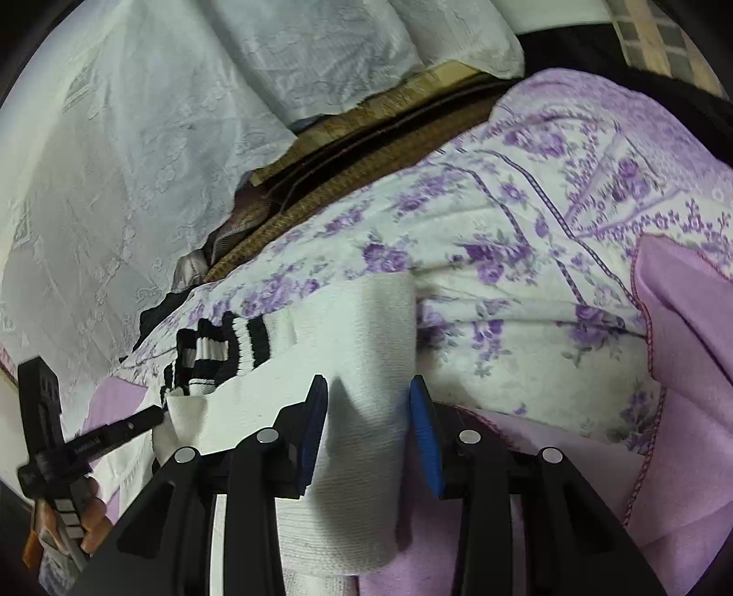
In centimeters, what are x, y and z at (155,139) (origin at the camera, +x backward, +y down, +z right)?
(-30.2, -28.9, -36.0)

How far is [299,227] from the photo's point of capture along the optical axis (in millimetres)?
311

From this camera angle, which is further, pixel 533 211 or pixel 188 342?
pixel 188 342

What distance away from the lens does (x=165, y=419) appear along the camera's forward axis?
0.200m

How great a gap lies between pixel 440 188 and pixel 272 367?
0.575 ft

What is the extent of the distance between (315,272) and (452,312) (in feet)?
0.377

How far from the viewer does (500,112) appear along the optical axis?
28.0cm

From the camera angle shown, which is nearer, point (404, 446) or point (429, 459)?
point (429, 459)

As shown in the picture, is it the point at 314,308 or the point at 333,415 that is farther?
the point at 314,308

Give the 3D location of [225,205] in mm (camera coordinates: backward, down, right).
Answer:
(-406, -179, -242)

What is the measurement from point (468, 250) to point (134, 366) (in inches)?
25.50

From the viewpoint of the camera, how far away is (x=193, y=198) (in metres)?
0.386

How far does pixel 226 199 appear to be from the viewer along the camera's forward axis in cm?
40.0

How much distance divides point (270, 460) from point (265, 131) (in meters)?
0.404

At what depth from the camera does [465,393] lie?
12.7cm

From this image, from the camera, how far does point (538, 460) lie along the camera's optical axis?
0.210ft

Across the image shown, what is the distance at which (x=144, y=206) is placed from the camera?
0.377m

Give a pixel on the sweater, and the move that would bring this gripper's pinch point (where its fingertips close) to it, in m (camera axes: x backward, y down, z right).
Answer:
(358, 367), offset (0.000, -0.011, -0.006)
